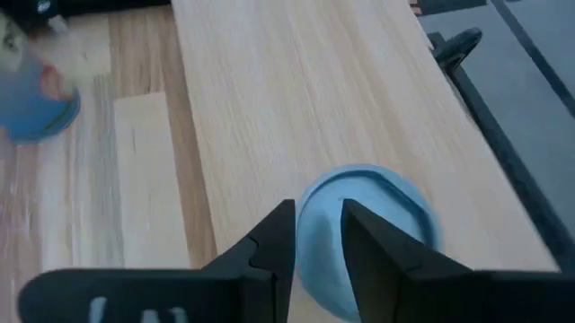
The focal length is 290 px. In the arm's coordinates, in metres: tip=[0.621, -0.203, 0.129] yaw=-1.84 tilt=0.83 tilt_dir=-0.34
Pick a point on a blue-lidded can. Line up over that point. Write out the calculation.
Blue-lidded can: pixel (325, 242)
Going straight down, the gripper lands at: (309, 231)
Error right in the picture ≈ 0.007 m
Error up in the picture ≈ -0.004 m
Picture right, in the arm's axes = (cos(yaw), sin(yaw)) = (cos(-1.84), sin(-1.84)) = (-0.266, -0.964)
Picture up, in the arm's axes = (-sin(yaw), cos(yaw)) = (0.964, -0.266)
Move = error right × picture right + error up × picture up = 0.007 × (-0.266, -0.964) + (-0.004) × (0.964, -0.266) = (-0.006, -0.006) m
Goal = tip + move = (0.621, -0.203) + (-0.006, -0.006) = (0.615, -0.209) m
Distance to move = √((-0.006)² + (-0.006)²) = 0.008 m
Already lined up (within 0.02 m)? 0.008 < 0.02, so yes
